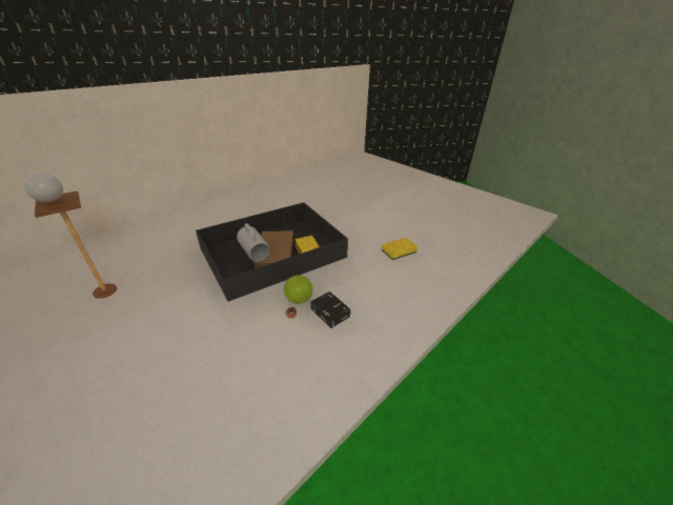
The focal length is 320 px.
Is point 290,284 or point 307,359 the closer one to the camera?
point 307,359

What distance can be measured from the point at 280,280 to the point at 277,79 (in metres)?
0.931

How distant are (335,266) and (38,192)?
74.8cm

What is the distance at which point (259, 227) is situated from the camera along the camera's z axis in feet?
3.829

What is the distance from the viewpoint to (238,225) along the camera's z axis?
1.116 metres

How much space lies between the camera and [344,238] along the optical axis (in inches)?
40.59

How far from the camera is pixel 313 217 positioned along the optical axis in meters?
1.178

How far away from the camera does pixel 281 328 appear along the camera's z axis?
0.810 metres

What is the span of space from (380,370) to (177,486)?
42.5 centimetres

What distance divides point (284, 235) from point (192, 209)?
0.477 m

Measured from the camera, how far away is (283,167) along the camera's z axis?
1597 millimetres

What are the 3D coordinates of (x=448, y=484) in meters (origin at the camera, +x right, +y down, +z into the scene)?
(0.465, 0.963, 1.331)

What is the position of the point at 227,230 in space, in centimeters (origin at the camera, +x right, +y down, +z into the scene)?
(-37.5, -7.4, 110.4)

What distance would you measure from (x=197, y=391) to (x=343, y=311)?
0.370 metres

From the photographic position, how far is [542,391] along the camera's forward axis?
167.8cm

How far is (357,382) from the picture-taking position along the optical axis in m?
0.692

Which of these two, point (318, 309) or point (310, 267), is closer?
point (318, 309)

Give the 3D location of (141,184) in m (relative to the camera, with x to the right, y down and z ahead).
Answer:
(-0.717, -0.249, 1.178)

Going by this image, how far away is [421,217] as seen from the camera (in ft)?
4.262

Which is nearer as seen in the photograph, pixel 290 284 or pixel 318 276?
pixel 290 284

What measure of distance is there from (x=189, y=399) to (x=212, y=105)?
3.470 ft
